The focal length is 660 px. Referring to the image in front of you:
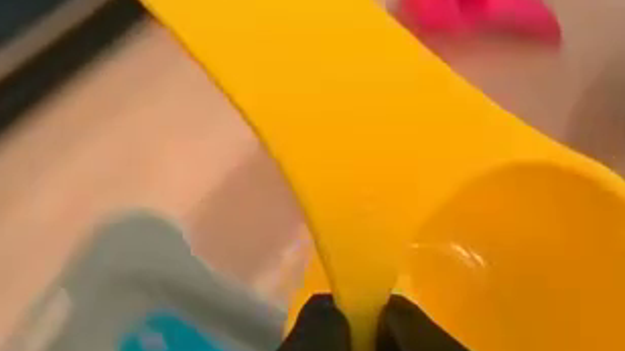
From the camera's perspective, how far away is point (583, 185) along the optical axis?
4.93 inches

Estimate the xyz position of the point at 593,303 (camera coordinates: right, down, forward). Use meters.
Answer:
(0.057, 0.026, 0.134)

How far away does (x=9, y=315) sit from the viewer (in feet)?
0.962

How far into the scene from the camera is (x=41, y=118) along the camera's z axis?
0.343 metres

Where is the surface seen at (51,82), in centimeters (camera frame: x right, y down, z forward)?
(-13.9, -4.9, 34.6)

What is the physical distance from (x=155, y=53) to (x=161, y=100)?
0.032m

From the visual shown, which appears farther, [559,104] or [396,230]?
[559,104]

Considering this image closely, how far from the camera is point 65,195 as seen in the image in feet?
1.076

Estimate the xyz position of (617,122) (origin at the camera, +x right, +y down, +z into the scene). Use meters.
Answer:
(0.212, -0.036, 0.463)

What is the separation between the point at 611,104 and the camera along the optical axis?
0.470 m

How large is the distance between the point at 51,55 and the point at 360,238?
0.292m

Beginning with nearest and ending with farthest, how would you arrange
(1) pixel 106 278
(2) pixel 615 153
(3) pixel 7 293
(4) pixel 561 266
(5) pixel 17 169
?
(4) pixel 561 266 < (1) pixel 106 278 < (3) pixel 7 293 < (5) pixel 17 169 < (2) pixel 615 153

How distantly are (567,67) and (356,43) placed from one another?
40.3 centimetres

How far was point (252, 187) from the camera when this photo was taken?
36.0 cm

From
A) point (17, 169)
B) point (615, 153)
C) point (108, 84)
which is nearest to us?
point (17, 169)

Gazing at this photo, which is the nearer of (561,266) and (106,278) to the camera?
(561,266)

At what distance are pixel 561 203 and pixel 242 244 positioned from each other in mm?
232

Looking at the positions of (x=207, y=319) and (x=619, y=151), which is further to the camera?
(x=619, y=151)

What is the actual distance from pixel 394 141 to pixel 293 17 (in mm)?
27

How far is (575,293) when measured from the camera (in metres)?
0.135

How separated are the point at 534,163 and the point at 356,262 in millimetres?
39

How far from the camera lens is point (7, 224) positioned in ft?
1.025

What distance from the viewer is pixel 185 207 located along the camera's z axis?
1.125 feet
